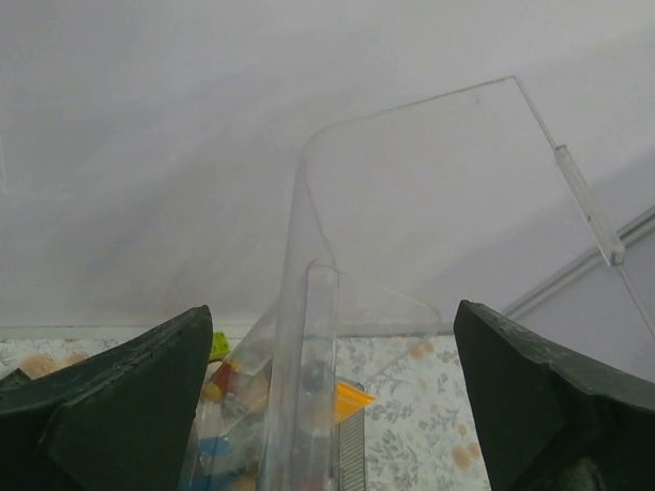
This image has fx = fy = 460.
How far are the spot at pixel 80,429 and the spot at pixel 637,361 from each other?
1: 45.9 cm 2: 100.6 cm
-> 2
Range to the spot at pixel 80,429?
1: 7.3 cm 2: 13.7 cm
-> 1
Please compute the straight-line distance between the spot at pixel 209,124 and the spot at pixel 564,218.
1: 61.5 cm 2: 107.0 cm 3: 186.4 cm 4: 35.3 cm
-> 1
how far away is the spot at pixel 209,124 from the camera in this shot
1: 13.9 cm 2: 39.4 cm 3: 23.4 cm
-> 2
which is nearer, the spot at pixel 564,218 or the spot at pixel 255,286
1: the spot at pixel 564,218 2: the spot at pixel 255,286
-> 2
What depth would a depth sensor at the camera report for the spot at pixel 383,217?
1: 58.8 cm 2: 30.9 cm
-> 1
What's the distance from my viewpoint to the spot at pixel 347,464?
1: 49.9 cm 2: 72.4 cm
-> 1
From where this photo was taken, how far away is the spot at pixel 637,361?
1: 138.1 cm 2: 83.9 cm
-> 2
